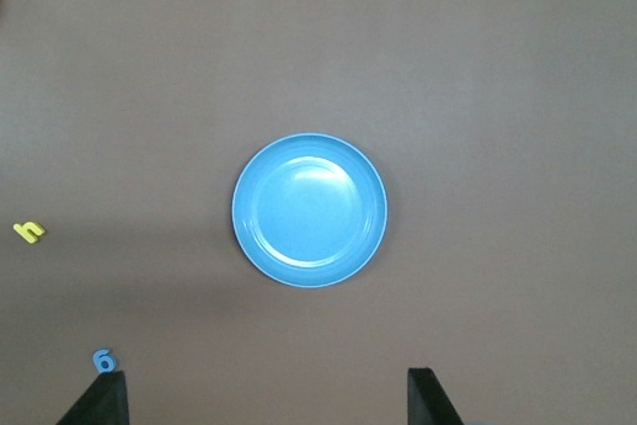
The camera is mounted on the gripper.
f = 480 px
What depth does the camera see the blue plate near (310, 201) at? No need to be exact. Seen from the camera, the blue plate near (310, 201) lies at a depth of 0.62 m.
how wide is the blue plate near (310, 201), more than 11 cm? yes
